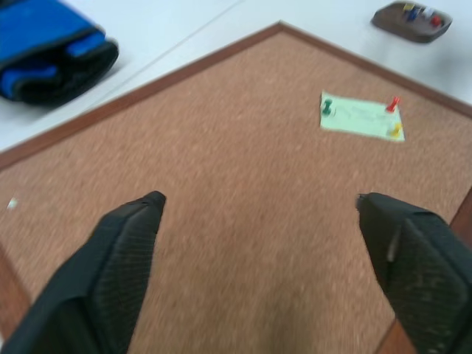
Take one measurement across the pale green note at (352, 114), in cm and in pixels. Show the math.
Real size ≈ 7.2 cm
Opposite edges: (320, 109), (400, 123)
Size in the image = sqrt((400 - 320)^2 + (123 - 109)^2) = 81 px
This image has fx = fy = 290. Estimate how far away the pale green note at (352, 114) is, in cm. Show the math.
Depth = focal length * real size / size in the image = 290 * 7.2 / 81 = 25.8 cm
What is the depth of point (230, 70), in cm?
30.4
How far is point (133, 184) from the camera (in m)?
0.208
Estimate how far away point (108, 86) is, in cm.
29.4
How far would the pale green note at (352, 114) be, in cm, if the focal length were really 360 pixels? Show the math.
Depth = focal length * real size / size in the image = 360 * 7.2 / 81 = 32.0 cm
